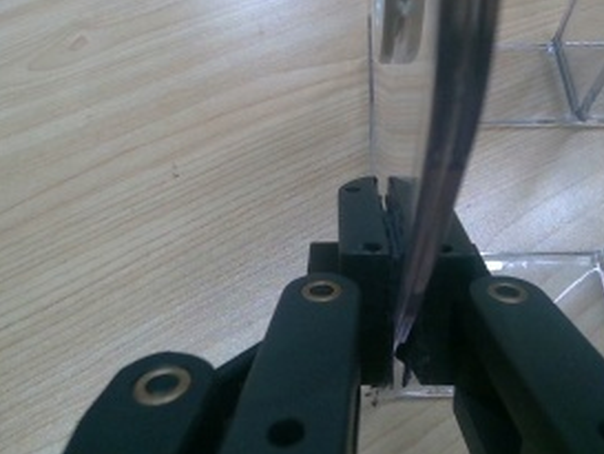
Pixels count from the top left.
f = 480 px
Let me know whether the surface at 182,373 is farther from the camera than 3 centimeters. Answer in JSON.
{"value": true}

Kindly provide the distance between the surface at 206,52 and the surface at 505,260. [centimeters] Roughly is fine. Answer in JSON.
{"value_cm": 15}

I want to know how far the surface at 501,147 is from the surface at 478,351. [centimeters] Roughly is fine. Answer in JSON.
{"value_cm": 13}

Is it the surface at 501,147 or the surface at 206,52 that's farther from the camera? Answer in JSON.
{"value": "surface at 206,52"}

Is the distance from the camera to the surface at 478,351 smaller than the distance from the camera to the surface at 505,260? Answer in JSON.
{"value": true}

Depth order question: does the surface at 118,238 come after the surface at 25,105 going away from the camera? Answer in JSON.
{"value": false}

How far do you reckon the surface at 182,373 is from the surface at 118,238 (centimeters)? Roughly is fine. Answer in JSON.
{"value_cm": 13}

